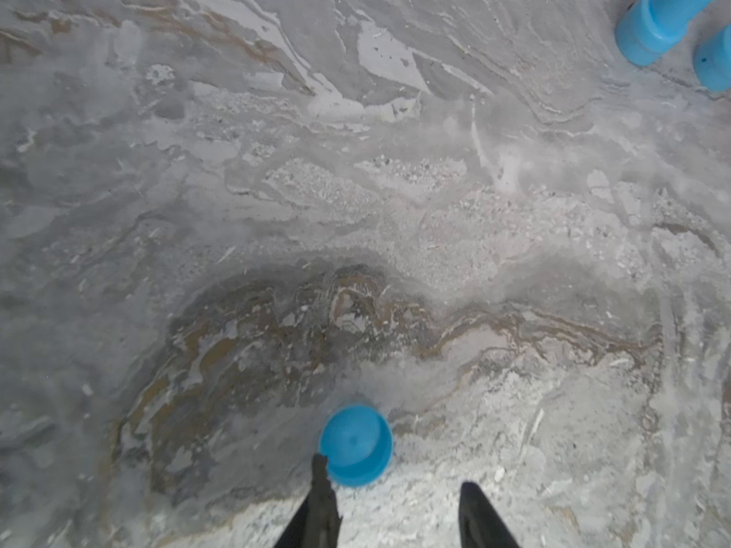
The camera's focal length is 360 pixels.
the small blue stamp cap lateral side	left
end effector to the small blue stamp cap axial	3.1 centimeters
